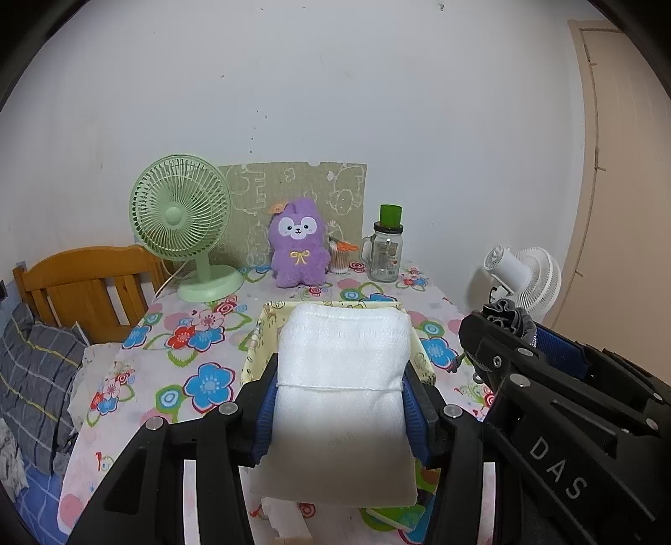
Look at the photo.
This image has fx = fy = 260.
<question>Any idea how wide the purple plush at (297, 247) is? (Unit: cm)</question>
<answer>around 12.8 cm</answer>
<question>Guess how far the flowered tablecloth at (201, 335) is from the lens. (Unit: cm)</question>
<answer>around 41.6 cm</answer>
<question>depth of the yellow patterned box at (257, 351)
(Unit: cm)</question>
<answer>around 27.1 cm</answer>
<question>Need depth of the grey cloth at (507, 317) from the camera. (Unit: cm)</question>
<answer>around 11.0 cm</answer>
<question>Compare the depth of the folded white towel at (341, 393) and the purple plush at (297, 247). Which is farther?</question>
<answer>the purple plush</answer>
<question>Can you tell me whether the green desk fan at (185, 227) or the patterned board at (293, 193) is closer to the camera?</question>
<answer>the green desk fan</answer>
